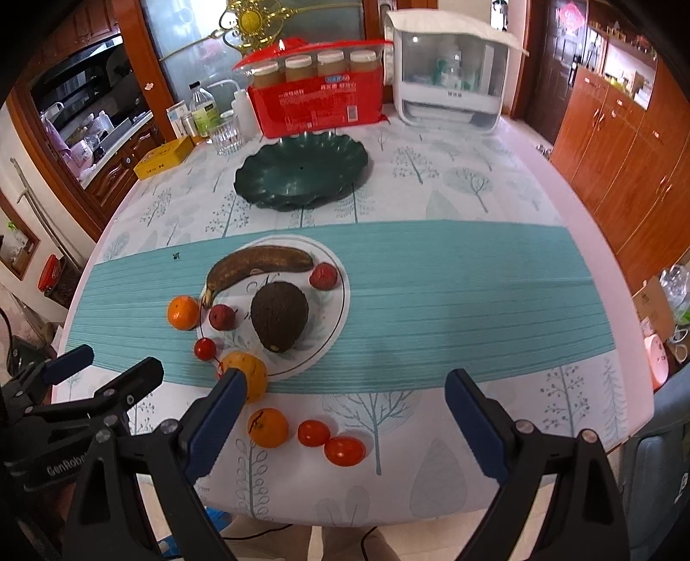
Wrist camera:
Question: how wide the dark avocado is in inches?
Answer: approximately 2.3 inches

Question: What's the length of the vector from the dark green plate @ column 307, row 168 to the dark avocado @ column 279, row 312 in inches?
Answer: approximately 12.2 inches

